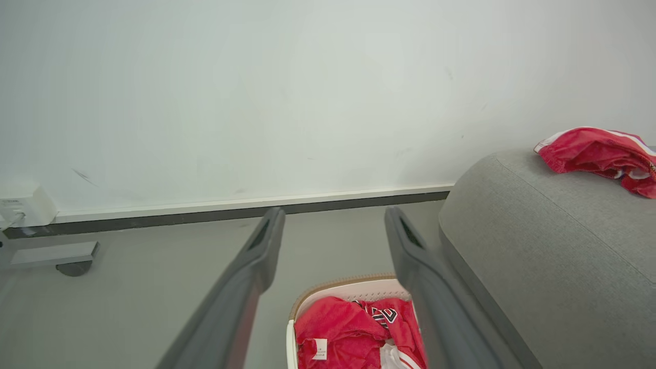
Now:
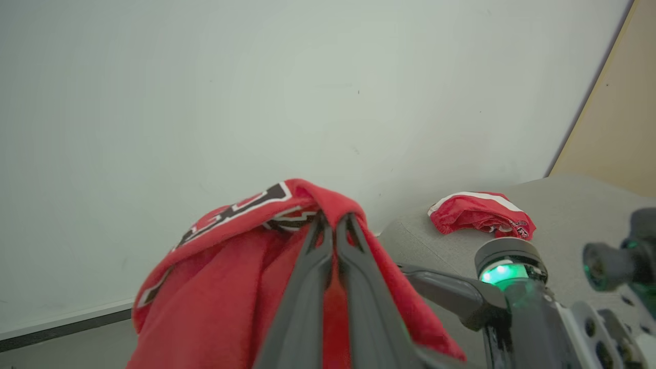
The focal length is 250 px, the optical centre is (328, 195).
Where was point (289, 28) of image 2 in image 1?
out of view
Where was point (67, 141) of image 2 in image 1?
[158, 21]
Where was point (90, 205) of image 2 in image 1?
[175, 97]
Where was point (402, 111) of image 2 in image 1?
[515, 30]
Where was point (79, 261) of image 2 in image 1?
[162, 155]
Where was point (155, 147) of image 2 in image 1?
[239, 39]
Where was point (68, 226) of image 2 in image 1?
[155, 118]
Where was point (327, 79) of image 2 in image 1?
out of view
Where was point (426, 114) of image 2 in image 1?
[543, 39]
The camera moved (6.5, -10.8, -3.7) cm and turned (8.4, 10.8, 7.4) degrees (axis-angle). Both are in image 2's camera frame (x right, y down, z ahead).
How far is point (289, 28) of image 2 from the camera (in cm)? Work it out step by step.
Match in image 1: out of view, so can't triangulate
Depth by eye ≈ 53.3 cm
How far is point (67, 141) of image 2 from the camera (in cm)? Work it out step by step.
Match in image 1: (158, 21)
Lens distortion: too large to triangulate
Depth by eye ≈ 44.9 cm
